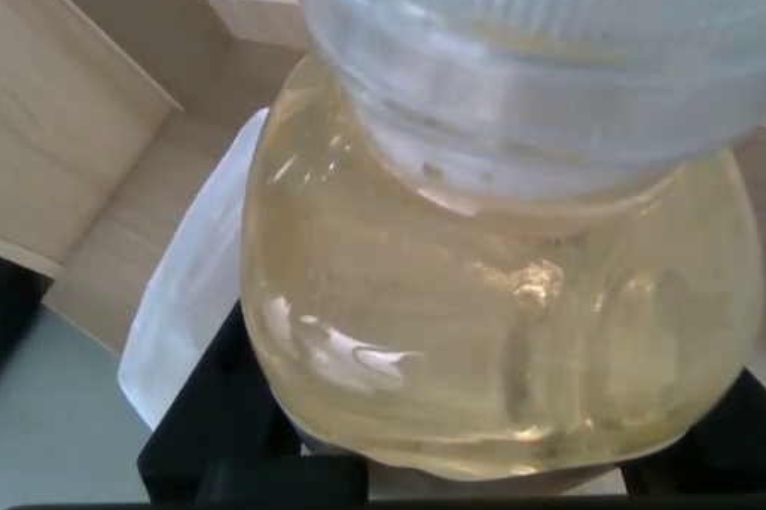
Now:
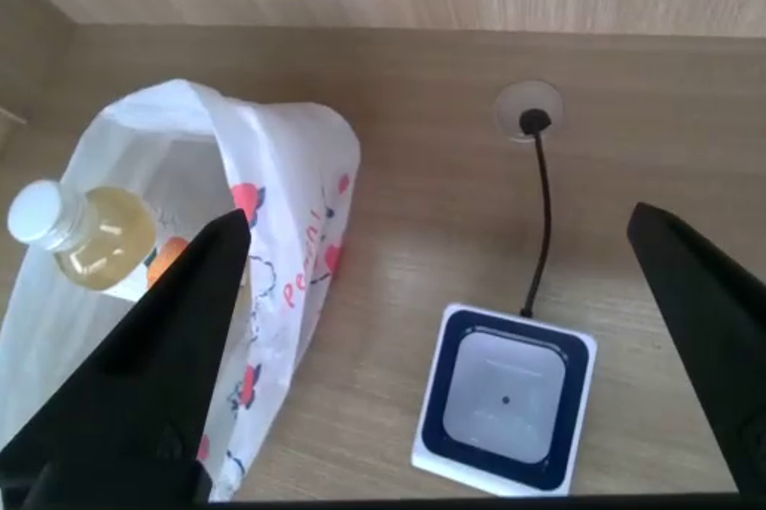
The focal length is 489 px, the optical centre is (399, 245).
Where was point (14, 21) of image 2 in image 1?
[193, 32]
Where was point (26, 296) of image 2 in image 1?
[179, 234]
